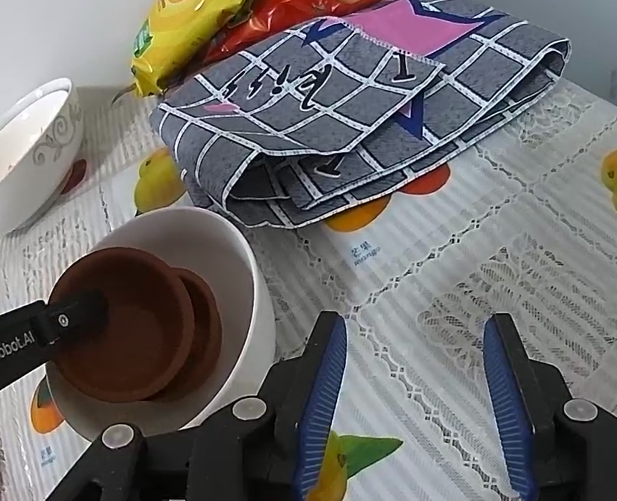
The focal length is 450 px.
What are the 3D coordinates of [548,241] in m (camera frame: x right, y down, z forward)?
(0.123, -0.003, 0.207)

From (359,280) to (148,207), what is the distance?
0.18m

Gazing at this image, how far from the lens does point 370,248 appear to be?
0.24 meters

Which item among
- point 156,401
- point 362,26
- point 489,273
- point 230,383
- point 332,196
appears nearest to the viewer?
point 230,383

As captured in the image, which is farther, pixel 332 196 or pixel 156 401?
pixel 332 196

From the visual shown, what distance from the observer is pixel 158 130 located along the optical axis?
1.002 ft

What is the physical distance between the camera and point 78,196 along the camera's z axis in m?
0.37

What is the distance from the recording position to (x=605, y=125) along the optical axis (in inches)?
9.24

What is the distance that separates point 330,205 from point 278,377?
0.16m

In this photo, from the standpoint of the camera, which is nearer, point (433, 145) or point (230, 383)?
point (230, 383)

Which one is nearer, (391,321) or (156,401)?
(156,401)

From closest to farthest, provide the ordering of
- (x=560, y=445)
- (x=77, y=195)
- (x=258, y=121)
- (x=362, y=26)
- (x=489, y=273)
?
1. (x=560, y=445)
2. (x=489, y=273)
3. (x=258, y=121)
4. (x=362, y=26)
5. (x=77, y=195)

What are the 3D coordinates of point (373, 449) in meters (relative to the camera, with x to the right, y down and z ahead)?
(0.024, 0.087, 0.179)

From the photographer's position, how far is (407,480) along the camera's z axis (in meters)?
0.17

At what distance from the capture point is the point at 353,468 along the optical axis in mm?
177

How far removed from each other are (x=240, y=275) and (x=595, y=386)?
0.17m

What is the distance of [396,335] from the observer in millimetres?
207

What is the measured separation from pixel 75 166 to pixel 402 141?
34.0 cm

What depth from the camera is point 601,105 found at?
24.5 cm

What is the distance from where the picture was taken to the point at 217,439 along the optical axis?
0.07 m

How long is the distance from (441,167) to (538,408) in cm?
20.6

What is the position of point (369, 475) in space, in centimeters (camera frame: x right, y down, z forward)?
(2.1, 9.6, 17.3)

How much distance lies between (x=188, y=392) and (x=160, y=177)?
0.20 metres
